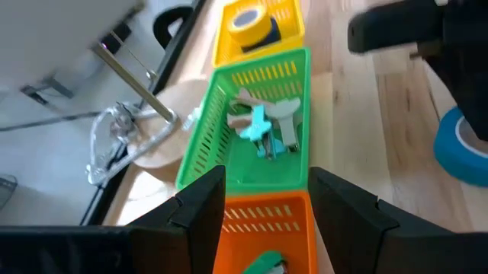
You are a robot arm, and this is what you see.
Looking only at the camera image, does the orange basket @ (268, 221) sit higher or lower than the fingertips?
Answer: lower
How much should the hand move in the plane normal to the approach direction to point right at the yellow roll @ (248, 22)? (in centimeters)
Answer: 0.8 cm left / 9.1 cm up
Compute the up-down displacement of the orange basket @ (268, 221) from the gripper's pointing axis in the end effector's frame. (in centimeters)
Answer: 7.3 cm down
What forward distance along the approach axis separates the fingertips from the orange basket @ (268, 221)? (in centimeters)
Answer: 6.5 cm
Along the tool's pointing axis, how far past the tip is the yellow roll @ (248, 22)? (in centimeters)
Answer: 27.1 cm
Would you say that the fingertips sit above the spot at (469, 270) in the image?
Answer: yes
